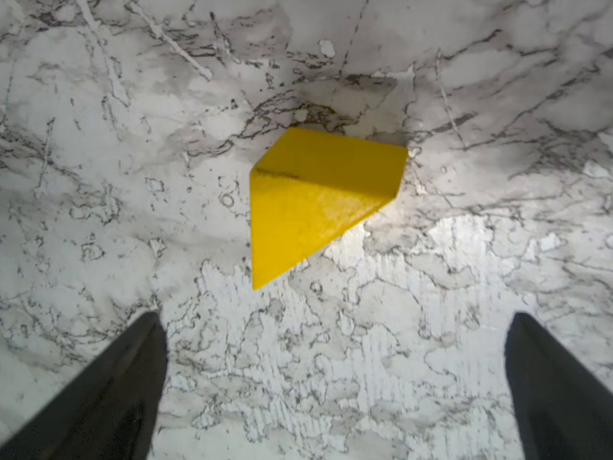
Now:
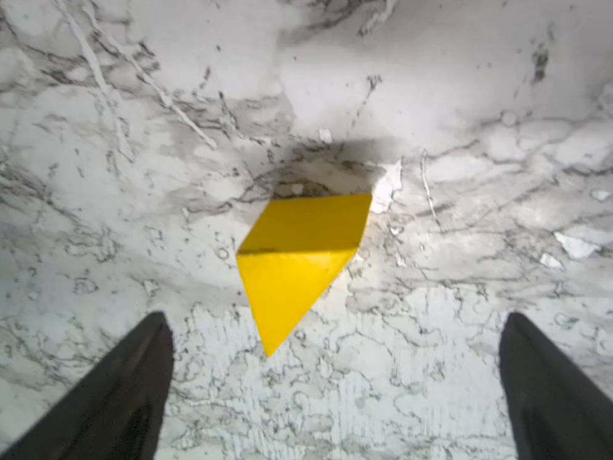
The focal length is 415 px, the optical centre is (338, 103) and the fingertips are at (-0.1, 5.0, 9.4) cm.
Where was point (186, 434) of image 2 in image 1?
[205, 411]
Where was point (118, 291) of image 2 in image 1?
[124, 254]
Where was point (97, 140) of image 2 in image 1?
[91, 86]
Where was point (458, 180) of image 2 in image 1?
[480, 82]
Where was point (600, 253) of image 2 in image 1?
out of view
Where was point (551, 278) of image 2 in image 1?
[598, 191]
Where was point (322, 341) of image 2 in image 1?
[341, 292]
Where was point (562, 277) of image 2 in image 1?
[611, 188]
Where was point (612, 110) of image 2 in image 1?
out of view
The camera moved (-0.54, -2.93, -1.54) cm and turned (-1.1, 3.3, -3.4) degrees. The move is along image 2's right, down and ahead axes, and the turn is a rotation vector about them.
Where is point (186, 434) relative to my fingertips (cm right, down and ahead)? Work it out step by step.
Match in image 1: (205, 411)
Lens distortion: small, but non-square pixels can throw off triangulation
Estimated depth ≈ 21.8 cm
Right of the camera ≈ -8.0 cm
Down from the camera ≈ 16.3 cm
Offset = (right, down, depth) - fingertips = (-8.0, 16.3, 21.8) - (-0.1, 5.0, 9.4) = (-7.9, 11.3, 12.4) cm
Would closing now pinch that exact spot? no
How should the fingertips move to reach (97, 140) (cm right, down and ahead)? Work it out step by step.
Match in image 1: (91, 86)
Lens distortion: small
Without the rotation = (91, 86) rotated by (1.1, -3.3, 3.4) degrees = (59, 61)
Disparity in y = 61 - 140 = -79 px
Pixels from centre = 61 - 103 = -42 px
Depth = (focal length * move down - pixels from centre * move ahead) / disparity = (415 * (-2.93) - (-42) * (-1.54)) / (-79) = (-1215.95 - 64.68) / (-79) = -1280.63 / (-79) = 16.2 cm
Right of the camera = (x - centre x) * depth / focal length = (97 - 338) * 16.2 / 415 = -9.4 cm
Down from the camera = (y - centre y) * depth / focal length = (140 - 103) * 16.2 / 415 = 1.4 cm
Offset = (right, down, depth) - fingertips = (-9.4, 1.4, 16.2) - (-0.1, 5.0, 9.4) = (-9.3, -3.6, 6.8) cm
Would closing now pinch that exact spot? no
